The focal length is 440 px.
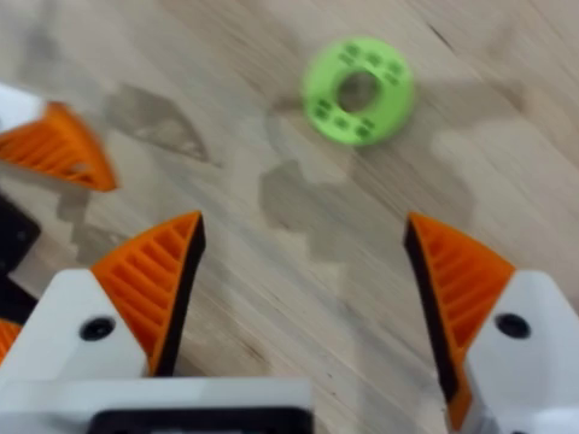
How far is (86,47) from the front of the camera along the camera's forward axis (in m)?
0.398

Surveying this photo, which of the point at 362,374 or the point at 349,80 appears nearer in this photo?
the point at 349,80

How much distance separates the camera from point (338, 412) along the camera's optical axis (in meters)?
0.466

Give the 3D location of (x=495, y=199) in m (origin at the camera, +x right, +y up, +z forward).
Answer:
(0.185, 0.016, 0.395)

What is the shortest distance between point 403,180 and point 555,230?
5.69 inches

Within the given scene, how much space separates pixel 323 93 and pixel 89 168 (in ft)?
0.652

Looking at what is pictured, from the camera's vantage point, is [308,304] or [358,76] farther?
[308,304]

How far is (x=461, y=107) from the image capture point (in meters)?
0.379

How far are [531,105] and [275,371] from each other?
1.147ft

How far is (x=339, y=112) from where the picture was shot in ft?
1.214

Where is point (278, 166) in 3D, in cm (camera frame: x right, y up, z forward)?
(-1.1, 4.6, 40.7)

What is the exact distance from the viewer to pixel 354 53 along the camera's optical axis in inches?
14.10

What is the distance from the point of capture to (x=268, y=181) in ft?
1.350

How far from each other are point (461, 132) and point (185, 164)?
0.252 meters

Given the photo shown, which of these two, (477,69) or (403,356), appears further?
(403,356)

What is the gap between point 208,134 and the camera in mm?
407

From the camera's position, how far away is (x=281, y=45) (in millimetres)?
381

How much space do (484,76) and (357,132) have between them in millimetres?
117

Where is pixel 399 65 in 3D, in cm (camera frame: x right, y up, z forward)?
(9.0, 12.4, 35.7)

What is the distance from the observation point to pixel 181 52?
0.391 m

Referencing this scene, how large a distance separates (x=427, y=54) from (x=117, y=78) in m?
0.276
